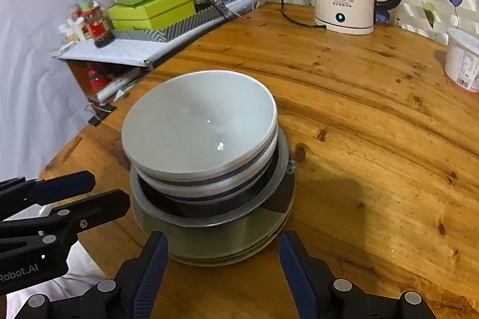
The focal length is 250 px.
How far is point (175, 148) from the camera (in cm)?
16.9
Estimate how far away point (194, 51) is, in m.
0.464
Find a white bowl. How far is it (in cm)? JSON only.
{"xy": [200, 125], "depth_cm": 19.1}
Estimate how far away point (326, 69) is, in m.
0.348
